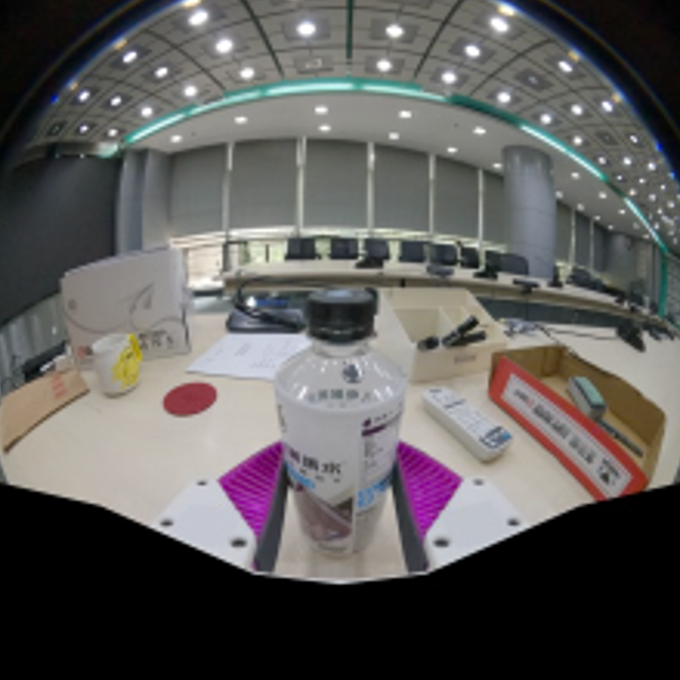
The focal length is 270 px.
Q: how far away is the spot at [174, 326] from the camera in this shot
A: About 1.6 feet.
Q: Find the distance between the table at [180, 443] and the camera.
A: About 0.9 feet.
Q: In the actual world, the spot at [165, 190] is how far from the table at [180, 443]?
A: About 17.9 feet.
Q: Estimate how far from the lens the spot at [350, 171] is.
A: About 14.8 feet.
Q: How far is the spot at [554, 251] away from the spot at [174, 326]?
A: About 16.3 feet.
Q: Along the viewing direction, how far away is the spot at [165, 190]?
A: About 12.0 feet.
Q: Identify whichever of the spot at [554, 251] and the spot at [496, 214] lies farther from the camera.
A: The spot at [496, 214].
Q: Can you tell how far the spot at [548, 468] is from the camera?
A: About 0.7 feet.
